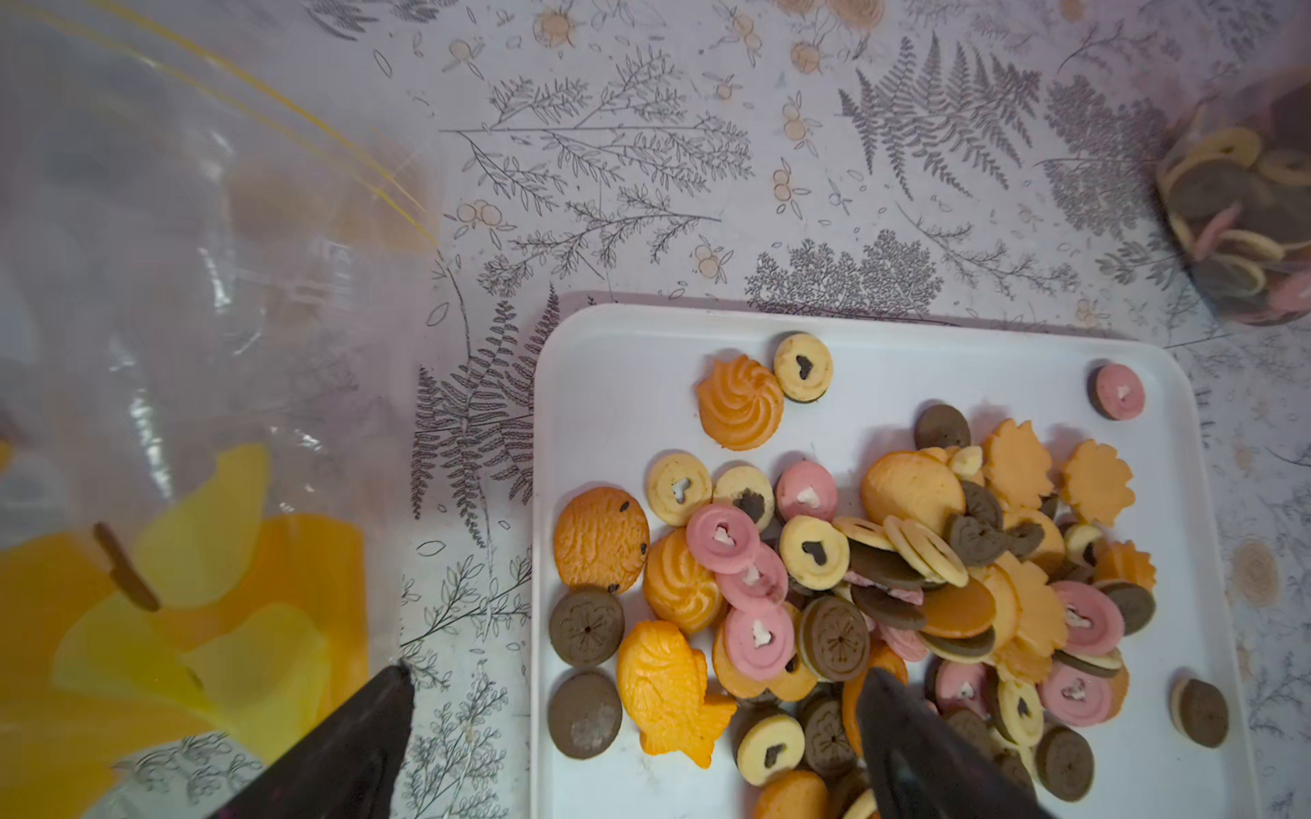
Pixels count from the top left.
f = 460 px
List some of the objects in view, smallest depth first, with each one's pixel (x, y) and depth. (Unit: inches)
1. orange fish-shaped cookie: [662, 680], 7.0 in
2. brown round cookie: [585, 712], 7.1 in
3. brown round cookie: [586, 627], 7.2 in
4. pink round cookie: [760, 645], 7.3 in
5. pink round cookie: [763, 585], 7.4 in
6. brown round cookie: [834, 639], 7.4 in
7. orange swirl cookie: [680, 591], 7.4 in
8. pink round cookie: [722, 538], 7.5 in
9. white plastic tray: [614, 383], 8.0 in
10. orange swirl cookie: [741, 403], 8.0 in
11. pink round cookie: [1096, 624], 8.2 in
12. pink round cookie: [806, 488], 8.4 in
13. brown round cookie: [1064, 760], 8.7 in
14. pink round cookie: [1075, 698], 8.8 in
15. orange flower-shaped cookie: [1115, 561], 9.1 in
16. orange flower-shaped cookie: [1017, 466], 9.2 in
17. brown round cookie: [943, 426], 9.3 in
18. orange flower-shaped cookie: [1096, 480], 9.5 in
19. pink round cookie: [1119, 393], 10.2 in

